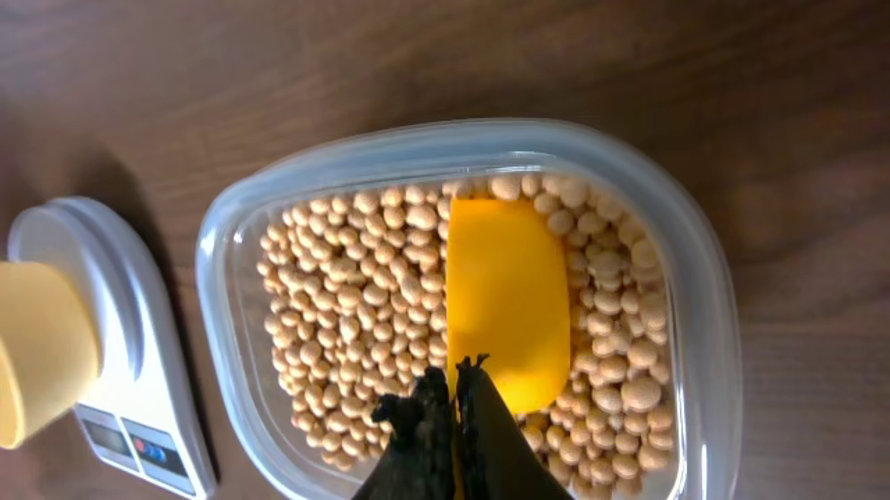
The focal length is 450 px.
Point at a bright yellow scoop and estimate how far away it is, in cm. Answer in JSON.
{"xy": [505, 272], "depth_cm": 11.4}
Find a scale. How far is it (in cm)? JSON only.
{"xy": [70, 235], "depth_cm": 27.5}
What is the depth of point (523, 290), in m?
0.114
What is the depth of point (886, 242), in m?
0.127
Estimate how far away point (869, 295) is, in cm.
13.1
